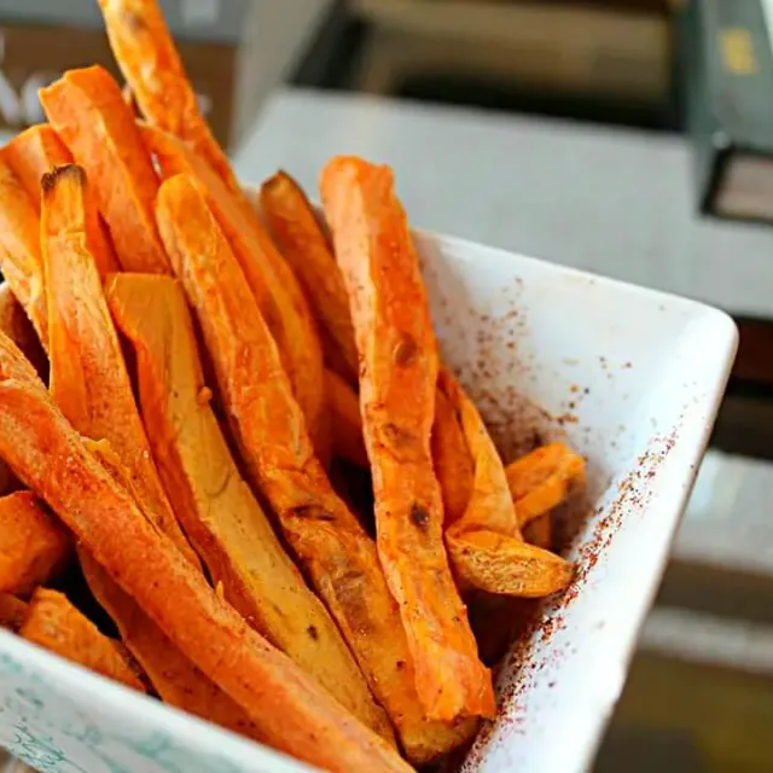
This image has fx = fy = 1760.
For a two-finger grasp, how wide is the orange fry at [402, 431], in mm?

10mm

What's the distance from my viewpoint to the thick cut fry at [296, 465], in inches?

10.4in

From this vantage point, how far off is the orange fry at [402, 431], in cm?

26.8cm

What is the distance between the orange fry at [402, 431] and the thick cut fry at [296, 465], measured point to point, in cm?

1.7cm

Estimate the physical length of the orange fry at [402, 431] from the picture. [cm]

8.7cm

